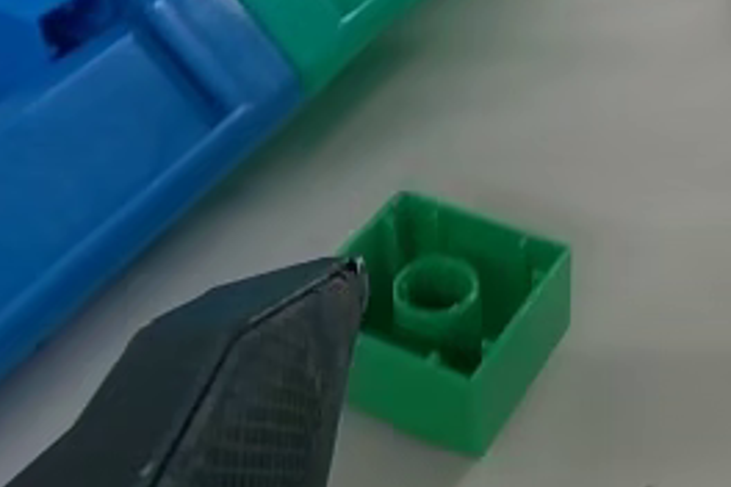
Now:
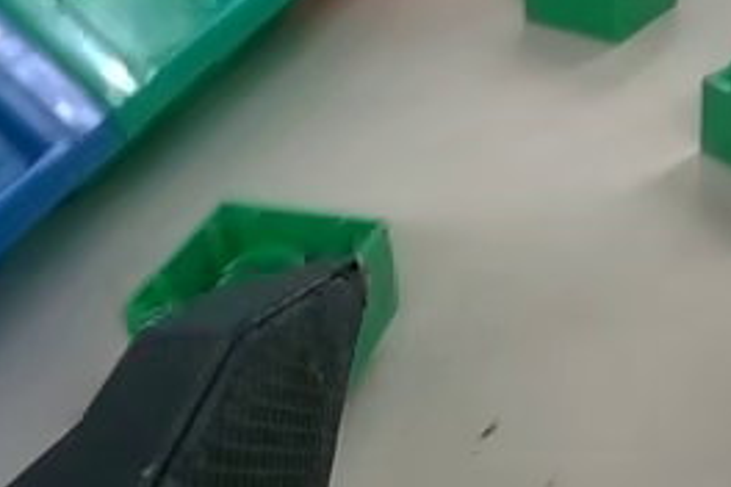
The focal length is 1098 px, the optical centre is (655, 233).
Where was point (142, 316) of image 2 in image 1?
hidden
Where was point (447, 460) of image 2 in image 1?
out of view
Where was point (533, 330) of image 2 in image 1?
[702, 377]
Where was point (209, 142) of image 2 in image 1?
[389, 78]
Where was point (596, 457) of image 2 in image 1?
out of view
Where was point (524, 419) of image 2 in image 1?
out of view
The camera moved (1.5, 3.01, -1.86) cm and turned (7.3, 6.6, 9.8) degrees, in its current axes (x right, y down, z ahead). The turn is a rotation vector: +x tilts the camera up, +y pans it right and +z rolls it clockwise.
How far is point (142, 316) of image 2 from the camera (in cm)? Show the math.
Match in image 1: hidden, so can't triangulate
Estimated depth: about 16.8 cm
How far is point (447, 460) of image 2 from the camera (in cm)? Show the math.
Match in image 1: out of view, so can't triangulate
Estimated depth: about 17.3 cm
